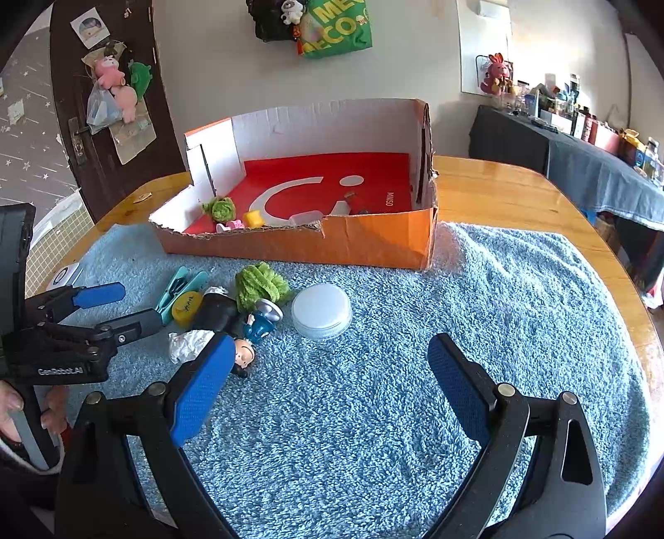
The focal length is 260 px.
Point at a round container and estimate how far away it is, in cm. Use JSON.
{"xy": [321, 309], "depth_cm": 15.9}
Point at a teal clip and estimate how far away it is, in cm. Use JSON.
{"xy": [181, 283], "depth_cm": 19.5}
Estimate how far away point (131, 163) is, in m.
1.06
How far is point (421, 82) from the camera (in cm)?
93.7
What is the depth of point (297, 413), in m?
0.12
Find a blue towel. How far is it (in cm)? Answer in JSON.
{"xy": [342, 436], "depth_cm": 10.7}
